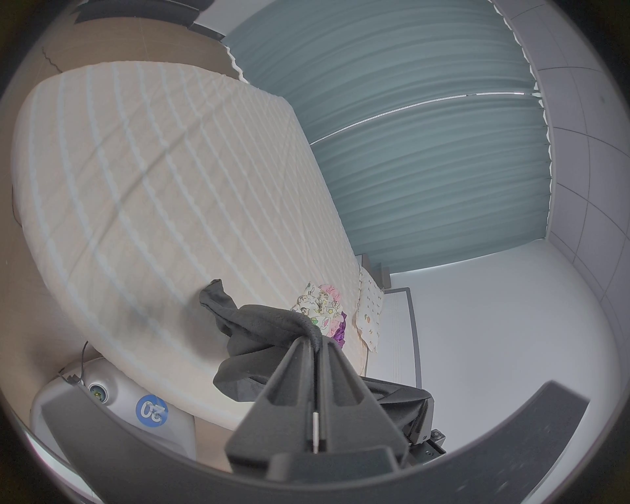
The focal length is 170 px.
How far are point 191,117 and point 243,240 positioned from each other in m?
0.397

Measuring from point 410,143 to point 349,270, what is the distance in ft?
4.042

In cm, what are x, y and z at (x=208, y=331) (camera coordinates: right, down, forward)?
(-23.0, 17.3, 31.6)

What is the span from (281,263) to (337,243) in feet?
2.258

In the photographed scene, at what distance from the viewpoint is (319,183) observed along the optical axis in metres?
1.173

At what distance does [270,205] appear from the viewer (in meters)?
0.612

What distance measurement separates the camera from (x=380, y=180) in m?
1.478

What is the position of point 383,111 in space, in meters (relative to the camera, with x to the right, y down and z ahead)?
(0.584, -1.191, 1.123)

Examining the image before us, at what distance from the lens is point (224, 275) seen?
390mm

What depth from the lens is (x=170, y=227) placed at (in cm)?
28.6

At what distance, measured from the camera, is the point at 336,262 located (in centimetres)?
112.8

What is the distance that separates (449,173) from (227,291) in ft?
6.124

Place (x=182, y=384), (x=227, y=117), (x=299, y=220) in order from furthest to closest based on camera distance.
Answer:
(x=299, y=220) > (x=227, y=117) > (x=182, y=384)

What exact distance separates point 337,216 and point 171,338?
4.343ft

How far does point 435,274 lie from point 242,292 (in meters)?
2.005

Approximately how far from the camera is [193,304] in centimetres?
30.2

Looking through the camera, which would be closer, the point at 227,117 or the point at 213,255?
the point at 213,255

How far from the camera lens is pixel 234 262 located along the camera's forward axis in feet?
1.394

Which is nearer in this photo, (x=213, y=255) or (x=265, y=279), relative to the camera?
(x=213, y=255)

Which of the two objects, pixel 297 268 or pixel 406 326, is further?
pixel 406 326

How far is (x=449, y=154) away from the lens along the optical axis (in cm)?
113.2

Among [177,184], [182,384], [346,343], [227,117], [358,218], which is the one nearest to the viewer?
[182,384]

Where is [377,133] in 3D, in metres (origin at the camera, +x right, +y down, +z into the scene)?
(0.550, -1.035, 1.249)
